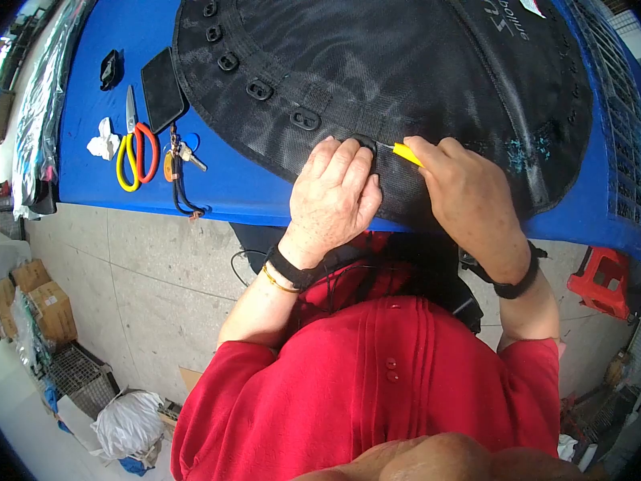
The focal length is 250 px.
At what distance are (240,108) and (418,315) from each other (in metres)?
0.342

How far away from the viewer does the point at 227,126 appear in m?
0.288

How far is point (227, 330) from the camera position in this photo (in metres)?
0.341

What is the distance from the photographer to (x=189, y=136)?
310 millimetres

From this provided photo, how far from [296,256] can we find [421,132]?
0.230m

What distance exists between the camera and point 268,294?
32.4 centimetres

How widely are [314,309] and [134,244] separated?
136.3cm

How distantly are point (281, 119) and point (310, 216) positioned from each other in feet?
0.441

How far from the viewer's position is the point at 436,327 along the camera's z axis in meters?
0.227

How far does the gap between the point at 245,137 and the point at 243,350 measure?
0.947 feet

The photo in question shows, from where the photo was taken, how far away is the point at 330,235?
292mm

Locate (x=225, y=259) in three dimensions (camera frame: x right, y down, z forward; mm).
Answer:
(-460, 93, 1131)

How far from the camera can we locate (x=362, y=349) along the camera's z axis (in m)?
0.210

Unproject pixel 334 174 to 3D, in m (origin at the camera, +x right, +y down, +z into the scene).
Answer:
(0.015, -0.071, 0.258)

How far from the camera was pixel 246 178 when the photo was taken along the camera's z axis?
1.047 ft

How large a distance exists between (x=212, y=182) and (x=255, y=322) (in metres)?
0.207

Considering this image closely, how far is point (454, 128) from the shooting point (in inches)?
10.66

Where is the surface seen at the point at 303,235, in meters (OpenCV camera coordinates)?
(-0.021, -0.007, 0.302)
